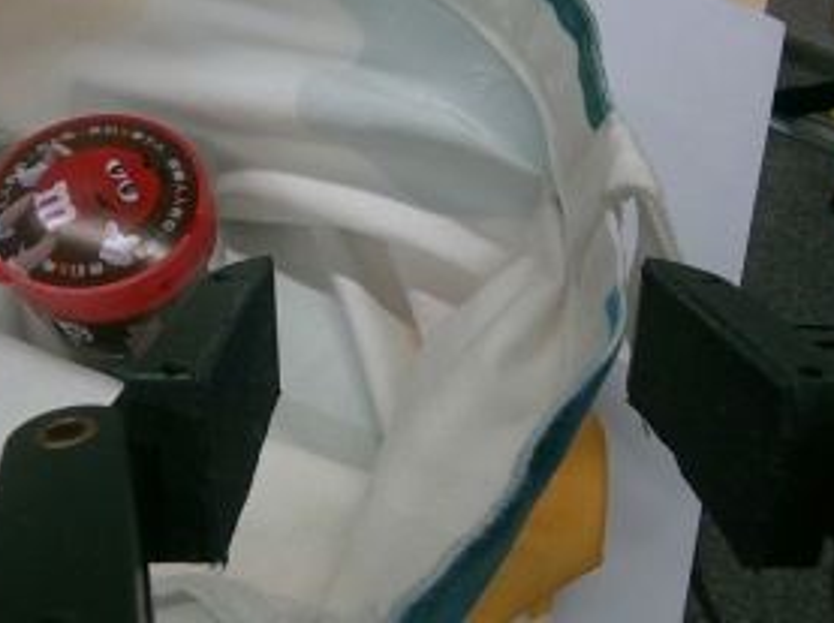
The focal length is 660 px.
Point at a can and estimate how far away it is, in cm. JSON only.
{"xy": [97, 224], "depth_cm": 18.2}
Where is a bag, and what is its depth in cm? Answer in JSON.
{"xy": [350, 37], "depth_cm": 22.2}
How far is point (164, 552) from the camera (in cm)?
7.2
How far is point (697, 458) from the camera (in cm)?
8.3
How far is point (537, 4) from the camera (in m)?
0.18
